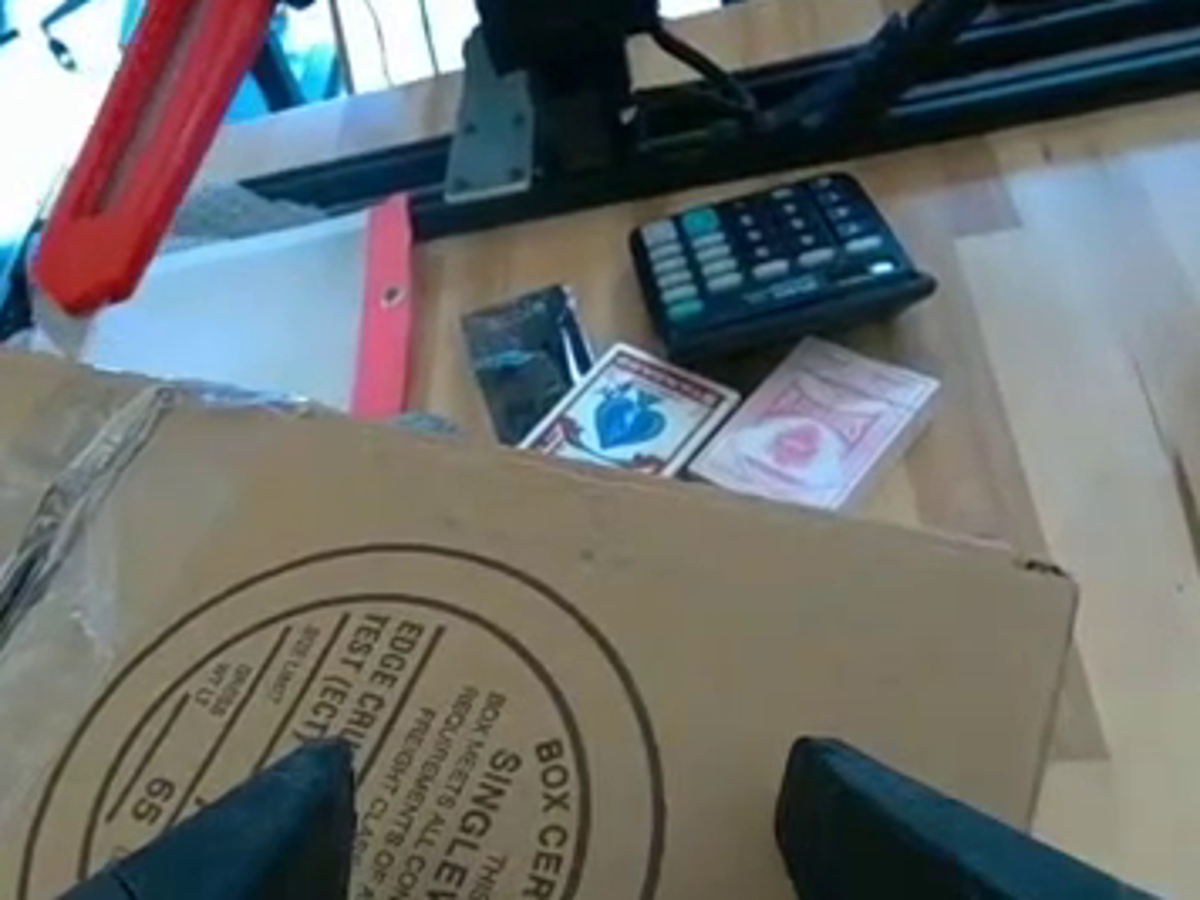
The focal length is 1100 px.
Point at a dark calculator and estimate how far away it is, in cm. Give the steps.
Position in the image: (776, 264)
Edge pixels: (644, 301), (891, 236)
Apparent size = sqrt((891 - 644)^2 + (301 - 236)^2) = 255 px
True size: about 11.7 cm
Distance from the camera = focal length * true size / apparent size = 1100 * 11.7 / 255 = 50.5 cm
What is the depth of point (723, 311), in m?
0.502
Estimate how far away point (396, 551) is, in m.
0.150
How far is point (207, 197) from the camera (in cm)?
66.4
